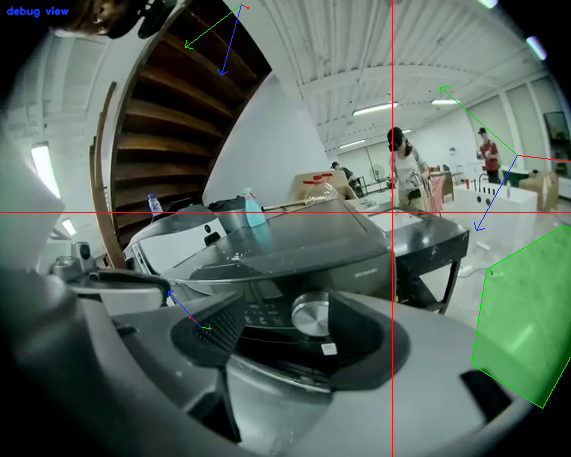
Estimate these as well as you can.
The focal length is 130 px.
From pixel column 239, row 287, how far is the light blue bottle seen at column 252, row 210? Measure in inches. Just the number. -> 18.9
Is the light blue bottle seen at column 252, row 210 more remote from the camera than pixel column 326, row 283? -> yep
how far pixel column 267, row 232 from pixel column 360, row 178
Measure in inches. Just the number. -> 237.5
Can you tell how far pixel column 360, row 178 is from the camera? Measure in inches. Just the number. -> 200.5
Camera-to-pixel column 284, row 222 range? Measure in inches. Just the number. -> 18.8
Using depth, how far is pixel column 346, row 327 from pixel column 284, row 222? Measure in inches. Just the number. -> 16.5
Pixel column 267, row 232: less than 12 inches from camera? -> nope
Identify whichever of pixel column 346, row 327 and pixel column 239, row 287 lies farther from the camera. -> pixel column 239, row 287
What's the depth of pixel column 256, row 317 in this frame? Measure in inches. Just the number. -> 7.3
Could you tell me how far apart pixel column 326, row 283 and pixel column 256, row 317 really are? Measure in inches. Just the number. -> 5.0
